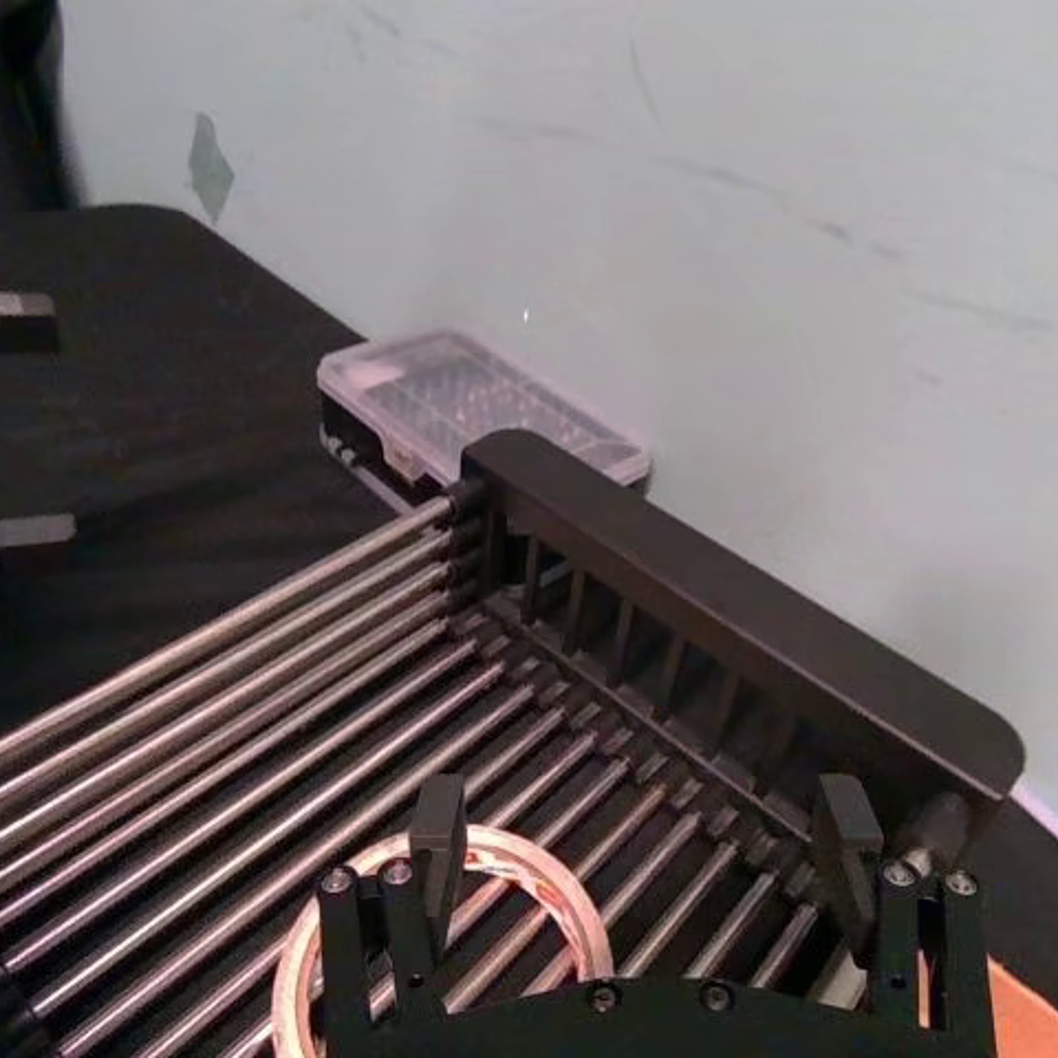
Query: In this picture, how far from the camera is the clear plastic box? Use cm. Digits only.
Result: 41.8
